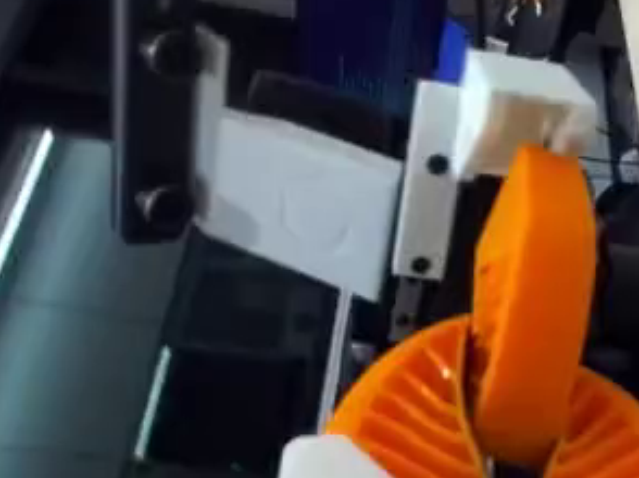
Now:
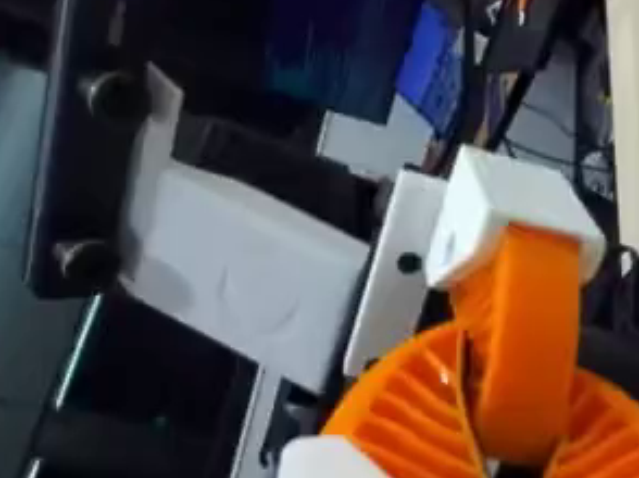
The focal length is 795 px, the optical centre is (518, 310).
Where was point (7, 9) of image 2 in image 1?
[64, 82]
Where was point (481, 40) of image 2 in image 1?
[502, 45]
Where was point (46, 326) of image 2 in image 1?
[120, 384]
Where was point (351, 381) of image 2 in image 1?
[396, 280]
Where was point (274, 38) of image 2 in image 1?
[307, 73]
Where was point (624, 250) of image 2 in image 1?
out of view
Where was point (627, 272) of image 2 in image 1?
out of view
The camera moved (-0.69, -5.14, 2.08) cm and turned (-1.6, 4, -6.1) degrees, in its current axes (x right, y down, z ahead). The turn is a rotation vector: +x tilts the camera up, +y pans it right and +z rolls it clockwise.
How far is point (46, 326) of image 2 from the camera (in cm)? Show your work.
Match in image 1: (120, 384)
Lens distortion: small
Without the rotation = (120, 384) rotated by (1.6, -4, 6.1) degrees = (44, 317)
Shift in y = 317 − 326 = -9 px, too small to triangulate
Depth ≈ 360.0 cm
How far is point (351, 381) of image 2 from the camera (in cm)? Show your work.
Match in image 1: (396, 280)
Lens distortion: small
Without the rotation = (396, 280) rotated by (1.6, -4, 6.1) degrees = (343, 241)
Shift in y = 241 − 381 = -140 px
Pixels from centre = 241 − 310 = -69 px
Depth = (focal length × move down − pixels from centre × move ahead) / shift = (795 × (-5.14) − (-69) × 2.08) / (-140) = (-4086.3 − (-143.52)) / (-140) = -3942.78 / (-140) = 28.2 cm
